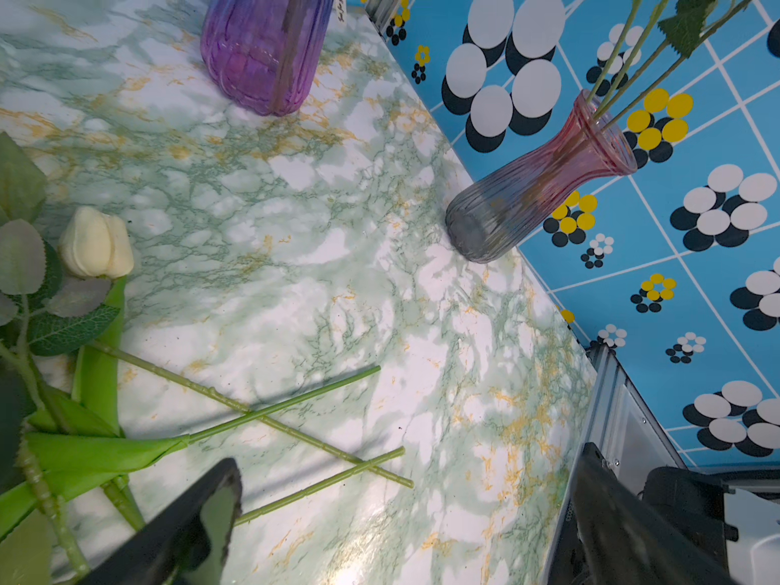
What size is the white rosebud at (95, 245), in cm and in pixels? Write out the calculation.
True span ≈ 4.4 cm
Opposite edges: (95, 277), (97, 210)
Apparent span = √((97 - 95)² + (277 - 210)²) = 67 px
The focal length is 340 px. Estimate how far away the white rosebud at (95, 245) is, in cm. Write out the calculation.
Distance from the camera = focal length × true span / apparent span = 340 × 4.4 / 67 = 22.3 cm
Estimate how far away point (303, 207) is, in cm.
36.0
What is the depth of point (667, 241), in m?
0.535
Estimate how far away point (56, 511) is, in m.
0.170
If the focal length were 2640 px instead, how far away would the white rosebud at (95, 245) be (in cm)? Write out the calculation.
Distance from the camera = focal length × true span / apparent span = 2640 × 4.4 / 67 = 173.4 cm
